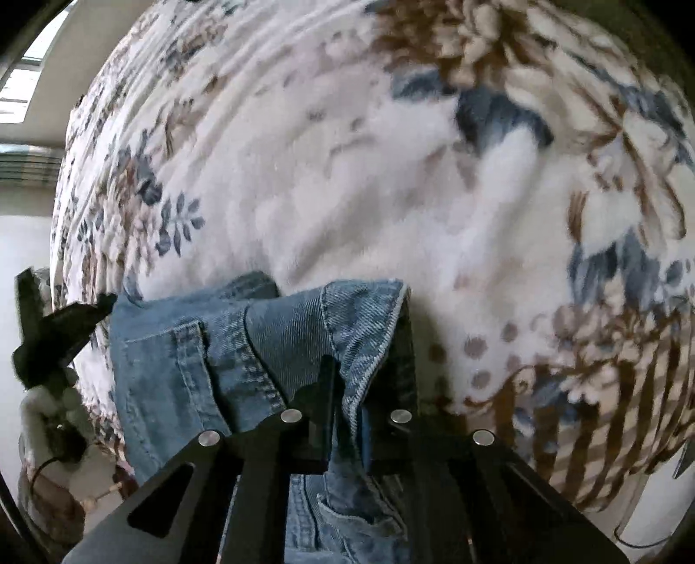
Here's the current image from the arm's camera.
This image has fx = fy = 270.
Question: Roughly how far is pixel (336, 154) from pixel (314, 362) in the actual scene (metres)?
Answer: roughly 0.11 m

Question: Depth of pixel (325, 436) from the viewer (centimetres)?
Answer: roughly 7 cm

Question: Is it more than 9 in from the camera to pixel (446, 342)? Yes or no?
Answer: no

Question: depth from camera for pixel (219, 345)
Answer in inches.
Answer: roughly 5 in

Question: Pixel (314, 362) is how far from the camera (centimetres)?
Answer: roughly 12 cm

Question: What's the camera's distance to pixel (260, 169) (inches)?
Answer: roughly 6 in

